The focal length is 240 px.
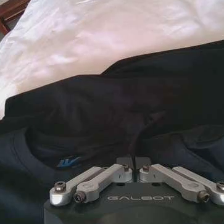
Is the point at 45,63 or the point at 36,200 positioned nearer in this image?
the point at 36,200

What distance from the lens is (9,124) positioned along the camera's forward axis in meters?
0.414

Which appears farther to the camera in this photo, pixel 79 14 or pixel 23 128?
pixel 79 14

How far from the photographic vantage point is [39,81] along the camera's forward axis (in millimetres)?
524

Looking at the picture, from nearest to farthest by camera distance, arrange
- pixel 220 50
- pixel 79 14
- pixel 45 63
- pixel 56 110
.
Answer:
pixel 220 50
pixel 56 110
pixel 45 63
pixel 79 14

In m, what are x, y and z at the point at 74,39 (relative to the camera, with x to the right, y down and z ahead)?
(-0.089, -0.177, 0.582)

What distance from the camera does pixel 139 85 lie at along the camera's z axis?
0.367 meters

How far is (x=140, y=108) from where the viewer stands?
1.130 ft

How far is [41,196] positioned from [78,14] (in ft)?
1.749

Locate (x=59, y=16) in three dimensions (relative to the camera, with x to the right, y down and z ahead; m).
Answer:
(-0.159, -0.291, 0.731)

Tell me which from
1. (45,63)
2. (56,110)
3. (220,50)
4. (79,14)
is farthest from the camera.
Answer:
(79,14)

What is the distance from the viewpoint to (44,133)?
39.0cm

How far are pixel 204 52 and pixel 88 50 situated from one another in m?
0.261

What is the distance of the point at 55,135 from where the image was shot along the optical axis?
14.52 inches

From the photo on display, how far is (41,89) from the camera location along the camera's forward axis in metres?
0.465

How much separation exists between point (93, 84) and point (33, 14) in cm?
66.3

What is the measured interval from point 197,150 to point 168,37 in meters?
0.261

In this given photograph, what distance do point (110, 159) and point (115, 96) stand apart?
0.350 ft

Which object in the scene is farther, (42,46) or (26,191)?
(42,46)

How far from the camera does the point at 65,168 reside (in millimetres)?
330

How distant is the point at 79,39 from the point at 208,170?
44.5 cm

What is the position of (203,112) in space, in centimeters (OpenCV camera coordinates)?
(11.3, 0.0, 29.4)

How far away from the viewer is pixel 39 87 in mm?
514
